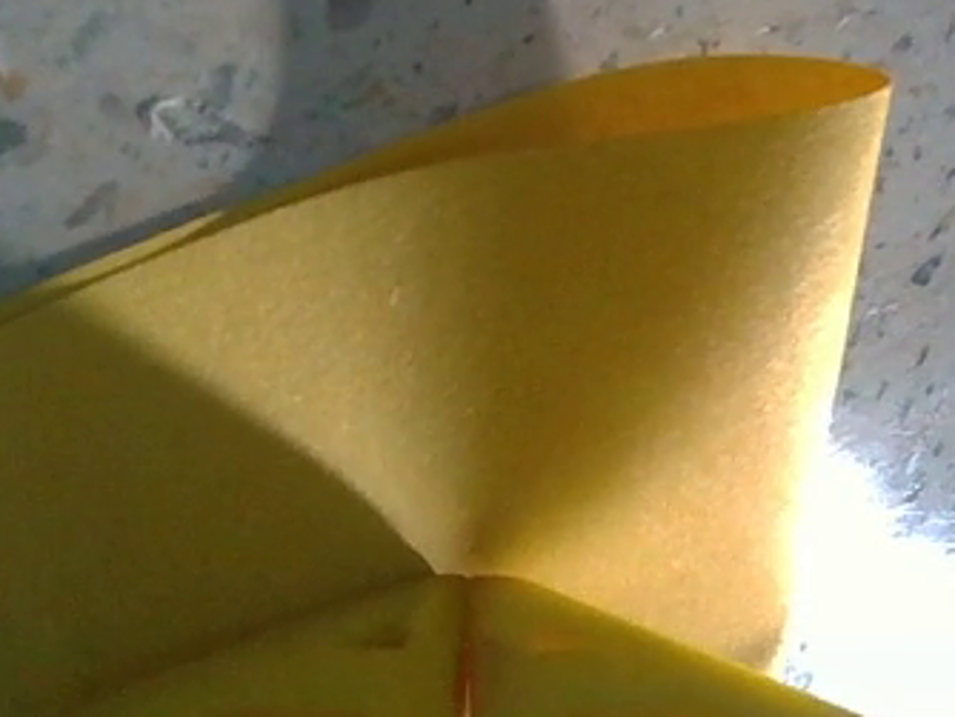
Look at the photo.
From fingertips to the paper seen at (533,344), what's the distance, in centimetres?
2.9 centimeters
